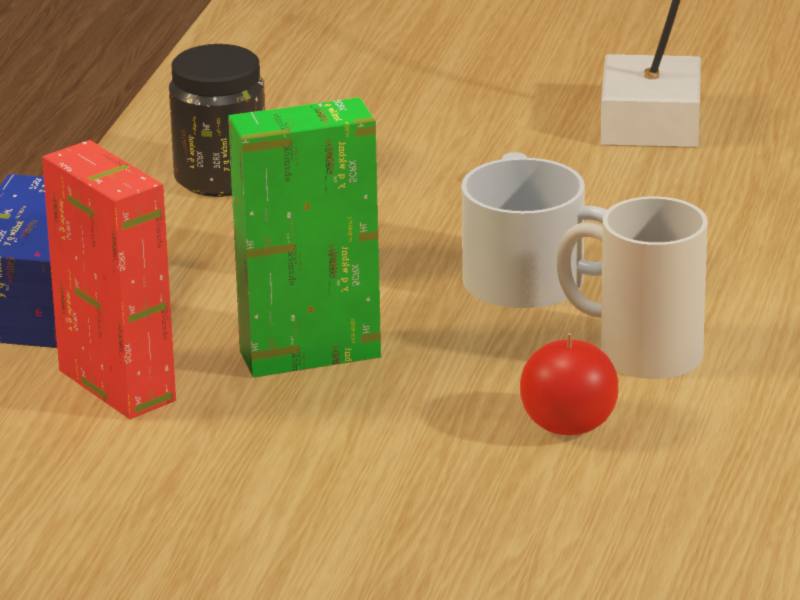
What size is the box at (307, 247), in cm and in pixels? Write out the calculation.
True size: about 18.5 cm
Endpoints: (301, 105), (313, 367)
Size in pixels = sqrt((313 - 301)^2 + (367 - 105)^2) = 262 px
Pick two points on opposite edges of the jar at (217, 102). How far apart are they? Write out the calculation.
True size: about 11.5 cm
Endpoints: (217, 44), (217, 196)
Size in pixels = 196 - 44 = 152 px
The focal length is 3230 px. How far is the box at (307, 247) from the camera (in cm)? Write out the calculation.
Distance from the camera = focal length * true size / size in pixels = 3230 * 18.5 / 262 = 228.1 cm
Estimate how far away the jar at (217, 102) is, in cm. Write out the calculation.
Distance from the camera = focal length * true size / size in pixels = 3230 * 11.5 / 152 = 244.4 cm
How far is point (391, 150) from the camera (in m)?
2.50
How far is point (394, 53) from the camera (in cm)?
265.7
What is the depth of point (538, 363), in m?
2.10
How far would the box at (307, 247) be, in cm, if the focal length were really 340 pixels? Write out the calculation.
Distance from the camera = focal length * true size / size in pixels = 340 * 18.5 / 262 = 24.0 cm
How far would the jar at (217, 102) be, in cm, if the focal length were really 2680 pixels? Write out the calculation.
Distance from the camera = focal length * true size / size in pixels = 2680 * 11.5 / 152 = 202.8 cm
